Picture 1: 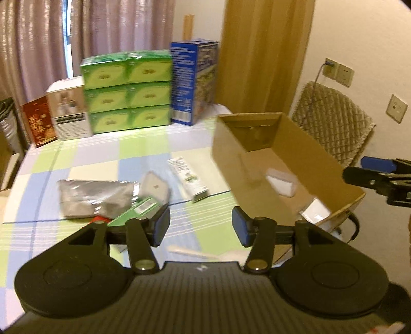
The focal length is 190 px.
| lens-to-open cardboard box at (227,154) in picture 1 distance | 0.419 m |
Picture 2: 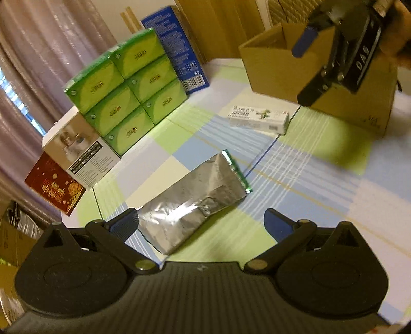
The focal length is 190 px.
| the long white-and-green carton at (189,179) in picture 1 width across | 0.040 m |
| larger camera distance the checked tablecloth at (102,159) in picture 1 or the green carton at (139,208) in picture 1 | the checked tablecloth |
